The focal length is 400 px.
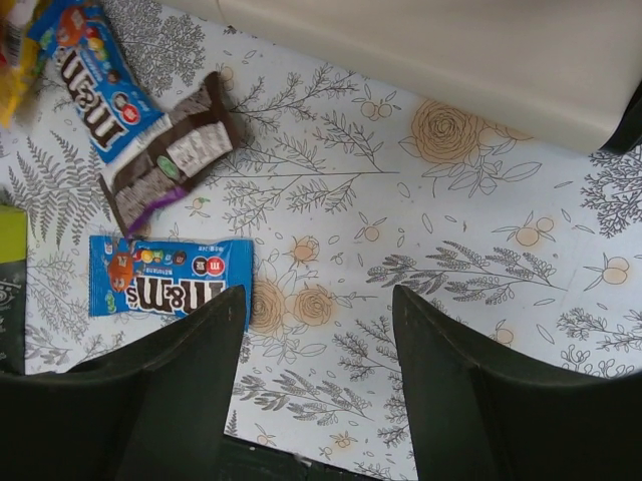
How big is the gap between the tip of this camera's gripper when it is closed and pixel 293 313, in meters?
0.130

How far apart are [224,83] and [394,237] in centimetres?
15.9

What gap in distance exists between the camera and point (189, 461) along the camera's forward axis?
0.291 ft

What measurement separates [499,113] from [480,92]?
0.016 m

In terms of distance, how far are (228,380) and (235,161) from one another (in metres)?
0.185

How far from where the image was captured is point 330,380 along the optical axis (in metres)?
0.272

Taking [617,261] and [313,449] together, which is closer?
[617,261]

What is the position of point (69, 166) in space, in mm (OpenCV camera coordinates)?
(-213, -66, 330)

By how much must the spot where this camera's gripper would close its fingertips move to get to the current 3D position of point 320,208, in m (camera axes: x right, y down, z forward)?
(0.001, -0.043, 0.111)

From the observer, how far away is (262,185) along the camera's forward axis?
272 mm

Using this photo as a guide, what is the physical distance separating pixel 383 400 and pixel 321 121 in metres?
0.187

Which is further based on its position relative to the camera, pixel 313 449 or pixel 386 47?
pixel 313 449

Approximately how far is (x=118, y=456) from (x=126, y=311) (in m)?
0.273

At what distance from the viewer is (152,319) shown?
318 mm

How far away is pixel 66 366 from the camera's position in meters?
0.358

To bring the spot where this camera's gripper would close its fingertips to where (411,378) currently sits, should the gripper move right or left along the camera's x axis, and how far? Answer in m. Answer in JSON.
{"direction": "right", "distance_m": 0.028}

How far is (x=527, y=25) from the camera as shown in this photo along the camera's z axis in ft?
0.613

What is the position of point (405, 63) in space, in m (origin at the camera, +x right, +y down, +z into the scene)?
(0.044, -0.095, 0.206)

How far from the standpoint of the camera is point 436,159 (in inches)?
9.16

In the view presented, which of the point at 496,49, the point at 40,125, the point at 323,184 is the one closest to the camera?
the point at 496,49

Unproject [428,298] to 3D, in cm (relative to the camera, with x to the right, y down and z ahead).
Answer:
(6.6, 3.3, 24.3)

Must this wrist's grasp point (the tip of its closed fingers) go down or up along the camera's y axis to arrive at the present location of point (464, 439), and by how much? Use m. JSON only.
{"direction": "down", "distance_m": 0.018}

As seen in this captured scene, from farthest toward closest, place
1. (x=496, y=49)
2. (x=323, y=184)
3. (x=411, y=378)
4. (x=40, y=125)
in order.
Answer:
(x=40, y=125) > (x=323, y=184) > (x=496, y=49) > (x=411, y=378)

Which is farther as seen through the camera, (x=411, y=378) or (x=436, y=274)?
(x=436, y=274)

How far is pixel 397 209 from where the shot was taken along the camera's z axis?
24.3cm

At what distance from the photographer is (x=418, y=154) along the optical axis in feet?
0.773

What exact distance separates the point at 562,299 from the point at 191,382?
209 millimetres
